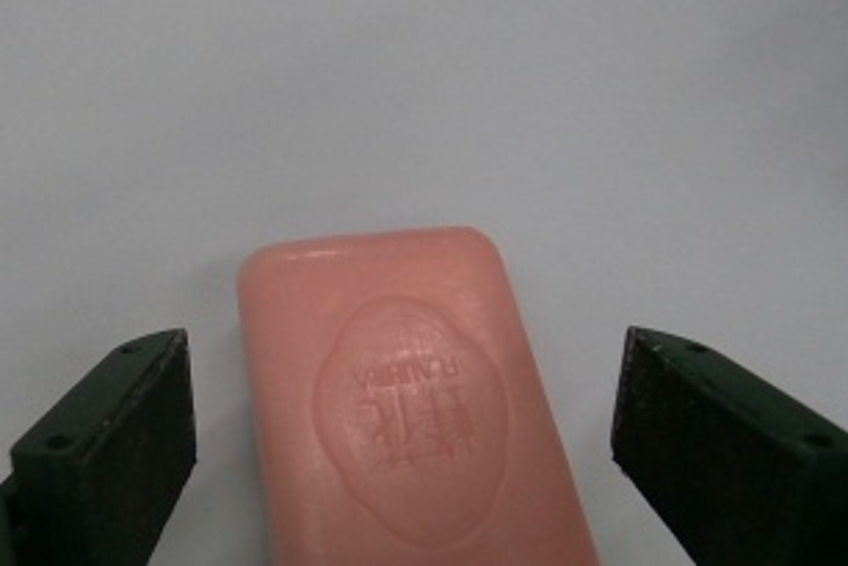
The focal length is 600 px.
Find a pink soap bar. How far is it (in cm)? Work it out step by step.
Pixel: (418, 443)
Edges: (263, 467), (553, 430)
Span in the image = sqrt((553 - 263)^2 + (467 - 430)^2) = 292 px
True span: about 5.1 cm
Depth = focal length * true span / span in the image = 600 * 5.1 / 292 = 10.5 cm
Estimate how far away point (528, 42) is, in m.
0.182
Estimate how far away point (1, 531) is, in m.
0.060
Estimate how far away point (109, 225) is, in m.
0.144
